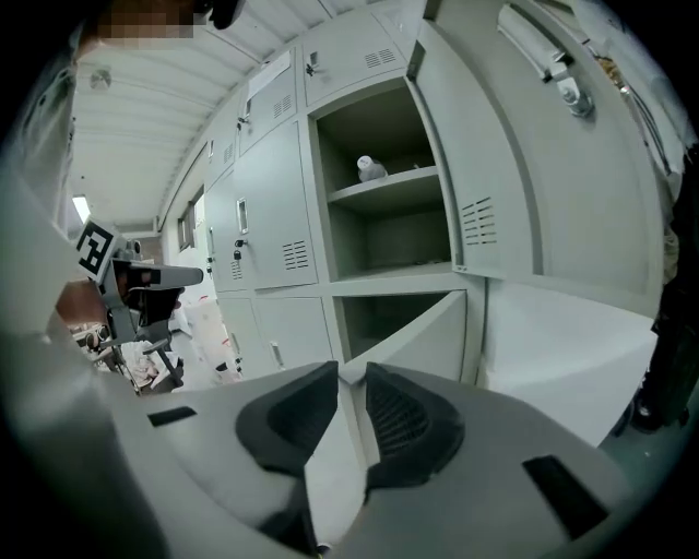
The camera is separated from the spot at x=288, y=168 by 34.2 centimetres.
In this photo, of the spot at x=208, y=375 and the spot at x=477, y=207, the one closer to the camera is the spot at x=477, y=207.
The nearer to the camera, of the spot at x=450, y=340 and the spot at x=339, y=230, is the spot at x=450, y=340.
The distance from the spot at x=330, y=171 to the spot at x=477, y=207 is 37.2 centimetres.
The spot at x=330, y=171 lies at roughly 40.0 centimetres from the camera.
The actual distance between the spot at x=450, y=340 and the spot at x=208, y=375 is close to 205.8 centimetres.
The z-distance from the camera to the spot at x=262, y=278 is 43.1 centimetres.
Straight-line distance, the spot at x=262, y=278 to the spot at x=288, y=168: 29.8 centimetres.
